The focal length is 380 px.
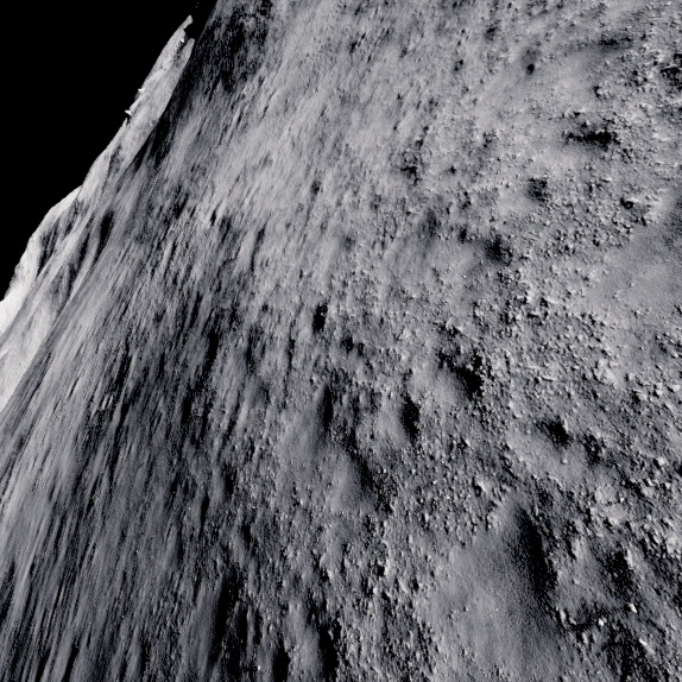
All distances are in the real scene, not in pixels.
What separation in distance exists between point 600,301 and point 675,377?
121 centimetres

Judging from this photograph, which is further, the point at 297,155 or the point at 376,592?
the point at 297,155

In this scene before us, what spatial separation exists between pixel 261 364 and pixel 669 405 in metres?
7.92

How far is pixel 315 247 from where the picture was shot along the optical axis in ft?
34.3

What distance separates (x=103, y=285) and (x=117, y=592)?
113ft

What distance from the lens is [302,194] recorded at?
12968 millimetres

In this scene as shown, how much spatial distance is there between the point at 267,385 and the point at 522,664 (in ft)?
22.2

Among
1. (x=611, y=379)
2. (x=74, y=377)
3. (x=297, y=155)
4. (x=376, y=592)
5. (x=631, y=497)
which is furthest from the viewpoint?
(x=74, y=377)

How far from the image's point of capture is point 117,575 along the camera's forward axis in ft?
35.1

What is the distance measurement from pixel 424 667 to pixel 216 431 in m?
7.11

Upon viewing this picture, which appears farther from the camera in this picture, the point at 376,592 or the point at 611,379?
the point at 376,592

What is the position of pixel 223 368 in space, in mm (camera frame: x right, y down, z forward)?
(-3361, 824, 11034)

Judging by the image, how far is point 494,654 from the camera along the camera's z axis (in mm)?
3660

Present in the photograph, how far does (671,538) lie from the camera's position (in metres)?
3.15

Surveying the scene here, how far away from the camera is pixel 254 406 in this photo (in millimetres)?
8945

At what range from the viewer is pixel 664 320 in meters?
3.95

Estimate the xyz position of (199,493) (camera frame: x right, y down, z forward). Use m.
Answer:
(-3.41, 3.69, 9.15)

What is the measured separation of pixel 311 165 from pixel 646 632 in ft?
46.3

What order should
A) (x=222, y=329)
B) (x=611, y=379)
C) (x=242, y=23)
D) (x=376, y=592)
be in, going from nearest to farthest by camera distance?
1. (x=611, y=379)
2. (x=376, y=592)
3. (x=222, y=329)
4. (x=242, y=23)

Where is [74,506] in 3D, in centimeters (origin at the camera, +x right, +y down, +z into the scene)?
(-1108, 692, 1592)

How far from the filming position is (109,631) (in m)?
9.73

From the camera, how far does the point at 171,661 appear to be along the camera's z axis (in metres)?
7.39

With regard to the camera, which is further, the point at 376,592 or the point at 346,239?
the point at 346,239
